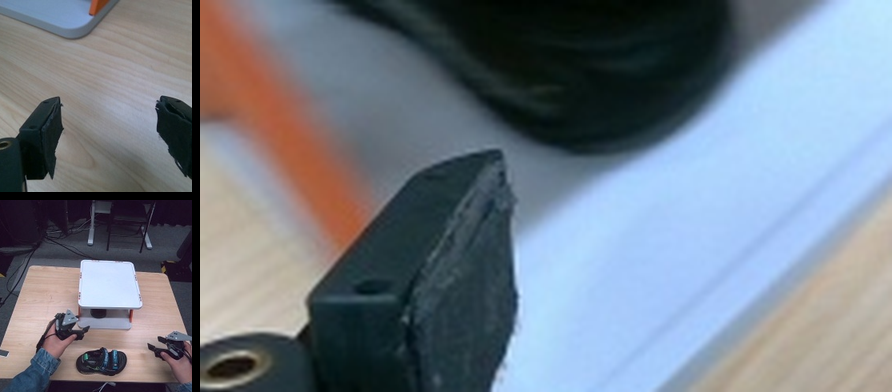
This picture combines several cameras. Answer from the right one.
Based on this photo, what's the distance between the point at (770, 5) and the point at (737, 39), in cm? about 1.9 centimeters
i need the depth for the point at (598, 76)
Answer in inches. about 7.7 inches
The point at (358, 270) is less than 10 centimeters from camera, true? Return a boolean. true
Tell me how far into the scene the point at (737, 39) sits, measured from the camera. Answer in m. about 0.234 meters
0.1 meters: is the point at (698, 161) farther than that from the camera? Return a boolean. true
